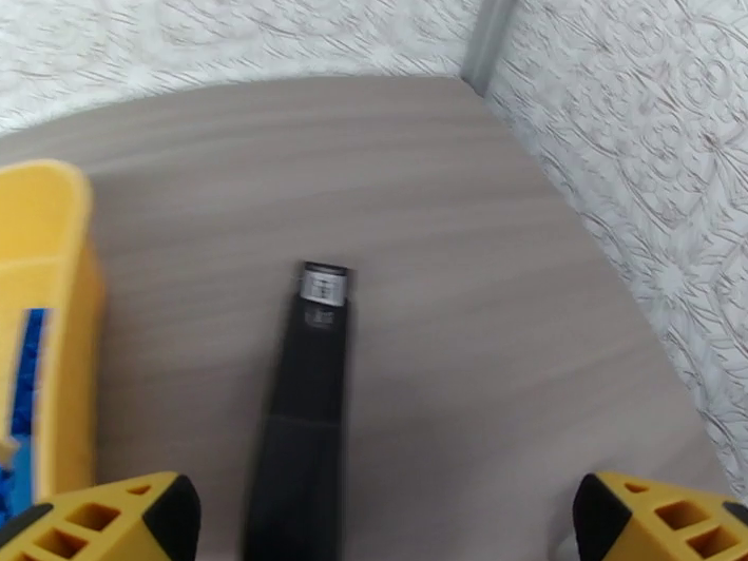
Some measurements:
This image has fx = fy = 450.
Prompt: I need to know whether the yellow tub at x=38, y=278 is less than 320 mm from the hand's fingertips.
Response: yes

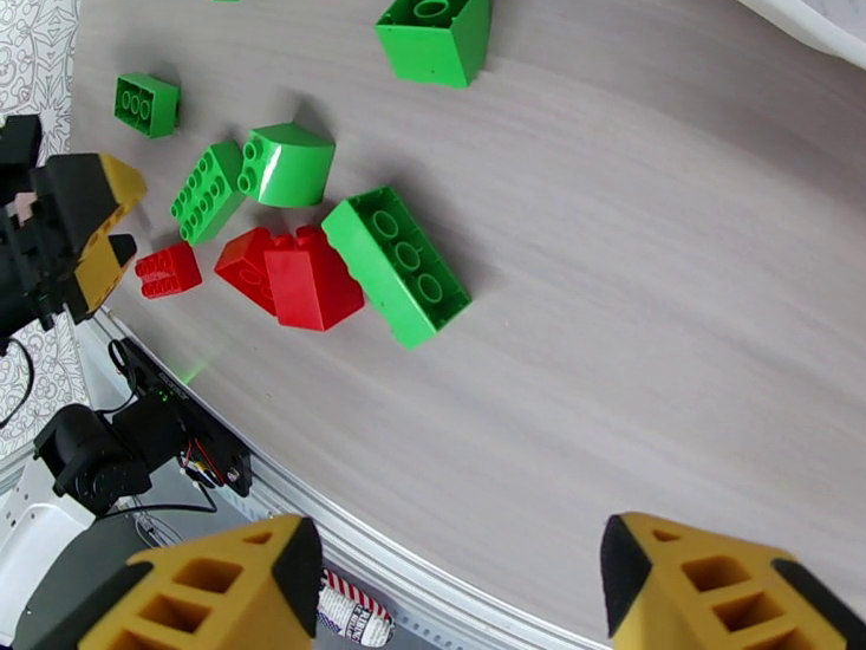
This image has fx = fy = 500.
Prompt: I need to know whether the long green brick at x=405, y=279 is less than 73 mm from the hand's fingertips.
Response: no

